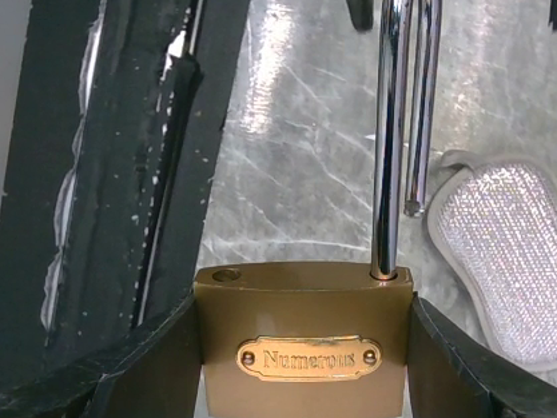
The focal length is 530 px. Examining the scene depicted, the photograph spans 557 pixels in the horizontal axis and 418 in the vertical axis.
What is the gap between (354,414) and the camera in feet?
0.467

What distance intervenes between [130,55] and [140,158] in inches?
2.95

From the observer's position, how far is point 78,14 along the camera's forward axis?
405 mm

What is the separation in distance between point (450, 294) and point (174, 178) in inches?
8.72

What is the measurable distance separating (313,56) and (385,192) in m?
0.273

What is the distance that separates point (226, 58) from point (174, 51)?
38 mm

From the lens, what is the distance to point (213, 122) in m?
0.399

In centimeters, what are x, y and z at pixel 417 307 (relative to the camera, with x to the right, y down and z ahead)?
(3.5, 2.5, 12.9)

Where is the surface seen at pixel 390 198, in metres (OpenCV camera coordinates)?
(0.028, -0.003, 0.132)

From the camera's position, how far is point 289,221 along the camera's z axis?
386 mm

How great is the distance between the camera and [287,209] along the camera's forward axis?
1.266 ft

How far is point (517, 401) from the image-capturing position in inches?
2.88

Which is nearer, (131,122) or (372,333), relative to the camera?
(372,333)

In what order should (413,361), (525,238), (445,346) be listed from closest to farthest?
(445,346) → (413,361) → (525,238)

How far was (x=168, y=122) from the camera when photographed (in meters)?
0.399

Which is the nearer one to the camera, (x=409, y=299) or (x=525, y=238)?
(x=409, y=299)

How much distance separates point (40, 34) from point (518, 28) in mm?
345

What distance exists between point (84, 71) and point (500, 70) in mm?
300

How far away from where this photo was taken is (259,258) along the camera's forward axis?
0.389 m

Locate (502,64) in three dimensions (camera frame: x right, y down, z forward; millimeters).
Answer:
(157, -101, 363)

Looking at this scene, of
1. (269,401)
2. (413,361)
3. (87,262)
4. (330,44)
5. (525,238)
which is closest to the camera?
(413,361)

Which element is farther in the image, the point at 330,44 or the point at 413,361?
the point at 330,44

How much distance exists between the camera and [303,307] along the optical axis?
0.131 metres
